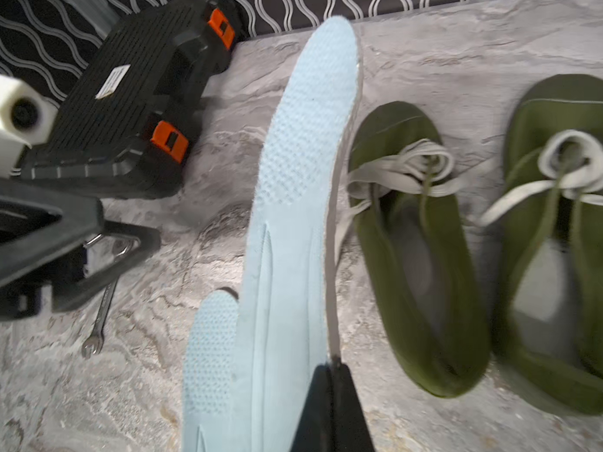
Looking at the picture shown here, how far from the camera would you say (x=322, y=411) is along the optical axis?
74 mm

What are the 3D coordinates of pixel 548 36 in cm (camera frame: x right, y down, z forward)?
(29.0, -20.7, 30.4)

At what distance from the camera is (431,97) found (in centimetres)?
33.6

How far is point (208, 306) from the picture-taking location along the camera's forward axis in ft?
1.135

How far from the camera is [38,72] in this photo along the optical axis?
638mm

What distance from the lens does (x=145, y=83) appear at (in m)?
0.469

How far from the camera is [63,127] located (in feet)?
1.621

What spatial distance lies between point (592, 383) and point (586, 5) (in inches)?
15.73

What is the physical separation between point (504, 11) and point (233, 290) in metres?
0.474

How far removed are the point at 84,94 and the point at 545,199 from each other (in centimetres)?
65.7

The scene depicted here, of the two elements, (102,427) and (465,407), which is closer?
(465,407)

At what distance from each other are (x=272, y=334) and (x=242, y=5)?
603 mm

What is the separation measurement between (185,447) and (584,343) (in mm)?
338

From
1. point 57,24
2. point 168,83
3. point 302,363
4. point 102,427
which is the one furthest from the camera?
point 57,24

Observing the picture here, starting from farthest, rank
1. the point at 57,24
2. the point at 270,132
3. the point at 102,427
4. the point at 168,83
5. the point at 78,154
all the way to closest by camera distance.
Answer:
the point at 57,24
the point at 168,83
the point at 78,154
the point at 102,427
the point at 270,132

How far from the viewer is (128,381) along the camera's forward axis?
13.92 inches

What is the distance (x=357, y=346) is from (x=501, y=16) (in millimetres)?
418

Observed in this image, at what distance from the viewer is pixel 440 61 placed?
0.352 meters

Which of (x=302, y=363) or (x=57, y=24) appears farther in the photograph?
(x=57, y=24)

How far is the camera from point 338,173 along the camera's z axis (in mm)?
123

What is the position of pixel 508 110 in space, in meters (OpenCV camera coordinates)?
(0.224, -0.117, 0.288)

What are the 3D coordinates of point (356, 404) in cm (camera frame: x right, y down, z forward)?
(1.5, 4.3, 7.5)

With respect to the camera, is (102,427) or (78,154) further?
(78,154)
